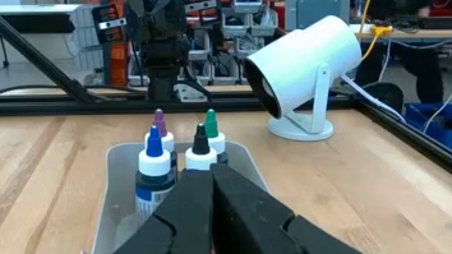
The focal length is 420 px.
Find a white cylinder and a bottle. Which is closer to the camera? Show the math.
White cylinder: pixel (324, 44), depth: about 59.8 cm
Bottle: pixel (155, 175), depth: about 35.2 cm
Comparison: 35.2 < 59.8
Closer to the camera: bottle
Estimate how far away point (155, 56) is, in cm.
73.7
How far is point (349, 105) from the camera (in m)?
0.770
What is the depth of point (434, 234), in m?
0.407
